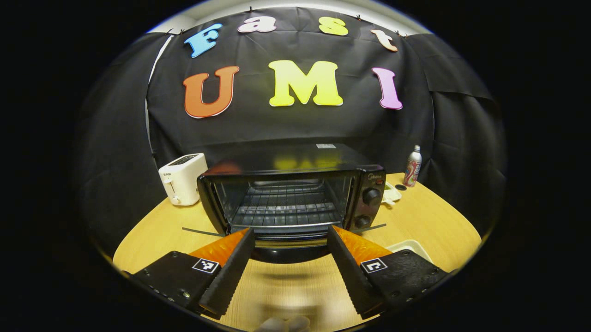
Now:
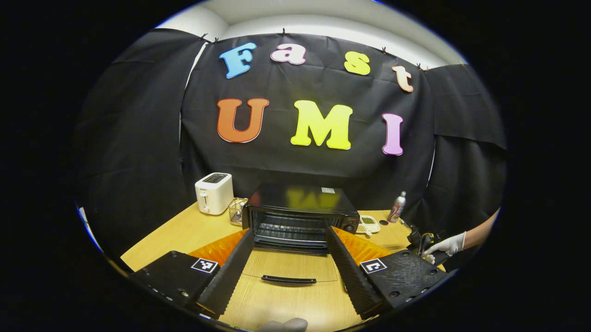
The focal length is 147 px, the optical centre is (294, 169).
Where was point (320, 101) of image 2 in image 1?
[298, 59]
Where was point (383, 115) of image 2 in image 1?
[373, 69]
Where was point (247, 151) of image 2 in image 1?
[221, 125]
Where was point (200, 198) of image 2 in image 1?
[167, 187]
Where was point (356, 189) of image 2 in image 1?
[358, 152]
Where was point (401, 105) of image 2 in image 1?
[389, 62]
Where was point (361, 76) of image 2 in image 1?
[340, 36]
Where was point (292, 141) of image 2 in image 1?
[272, 102]
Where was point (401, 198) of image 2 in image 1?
[416, 154]
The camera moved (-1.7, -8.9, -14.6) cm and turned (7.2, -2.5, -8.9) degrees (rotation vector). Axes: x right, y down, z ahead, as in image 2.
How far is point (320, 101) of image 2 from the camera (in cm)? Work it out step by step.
Match in image 1: (298, 59)
Lens distortion: too large to triangulate
Depth by eye ~ 71.4 cm
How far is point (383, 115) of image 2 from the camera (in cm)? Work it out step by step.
Match in image 1: (373, 69)
Lens distortion: too large to triangulate
Depth by eye ~ 70.5 cm
